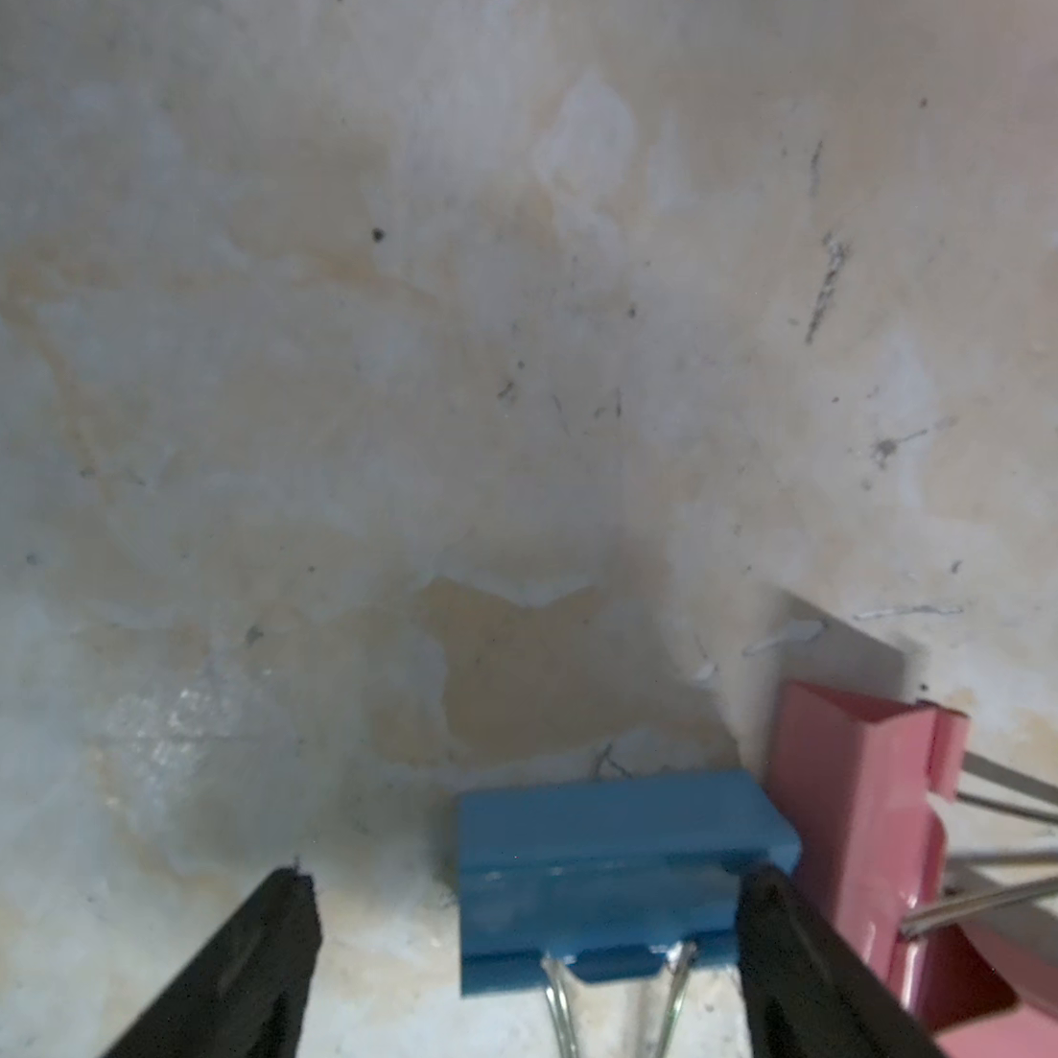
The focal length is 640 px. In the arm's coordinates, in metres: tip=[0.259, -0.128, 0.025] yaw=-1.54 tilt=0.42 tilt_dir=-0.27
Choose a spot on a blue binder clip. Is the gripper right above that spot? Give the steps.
Blue binder clip: at (608, 872)
Spot straight below the gripper: (540, 897)
Error right in the picture ~ 0.010 m
Error up in the picture ~ 0.005 m
Picture right, in the arm's axes = (cos(yaw), sin(yaw)) = (cos(-1.54), sin(-1.54)) = (0.031, -1.000)
Picture up, in the arm's axes = (-sin(yaw), cos(yaw)) = (1.000, 0.031)
Move = error right * picture right + error up * picture up = 0.010 * (0.031, -1.000) + 0.005 * (1.000, 0.031) = (0.005, -0.010) m
New position = tip + move = (0.259, -0.128) + (0.005, -0.010) = (0.264, -0.138) m
Length of the move = sqrt(0.005**2 + (-0.010)**2) = 0.011 m
Lined up (within 0.02 m)? 0.011 < 0.02, so yes
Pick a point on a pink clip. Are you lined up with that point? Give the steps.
Pink clip: at (858, 802)
Spot straight below the gripper: (540, 897)
Error right in the picture ~ 0.049 m
Error up in the picture ~ 0.011 m
Picture right, in the arm's axes = (cos(yaw), sin(yaw)) = (cos(-1.54), sin(-1.54)) = (0.031, -1.000)
Picture up, in the arm's axes = (-sin(yaw), cos(yaw)) = (1.000, 0.031)
Move = error right * picture right + error up * picture up = 0.049 * (0.031, -1.000) + 0.011 * (1.000, 0.031) = (0.013, -0.049) m
New position = tip + move = (0.259, -0.128) + (0.013, -0.049) = (0.272, -0.177) m
Length of the move = sqrt(0.013**2 + (-0.049)**2) = 0.051 m
Lined up (within 0.02 m)? 0.051 >= 0.02, so no
